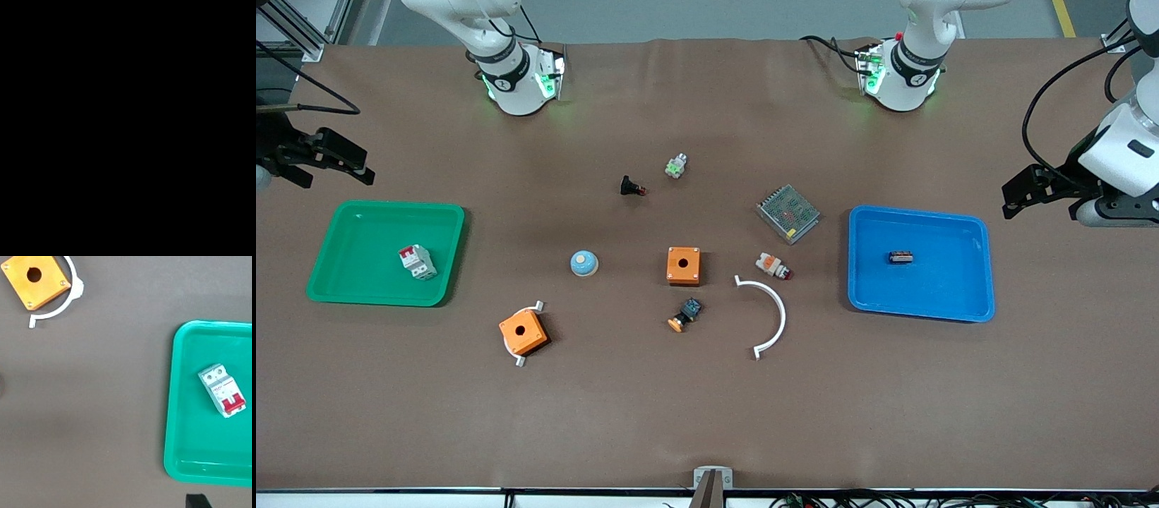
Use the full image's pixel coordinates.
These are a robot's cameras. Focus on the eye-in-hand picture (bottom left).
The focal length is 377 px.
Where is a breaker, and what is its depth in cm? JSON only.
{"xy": [222, 391], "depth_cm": 55.3}
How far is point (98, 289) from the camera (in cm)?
60.1
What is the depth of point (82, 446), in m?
0.64
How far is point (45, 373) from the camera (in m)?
0.63
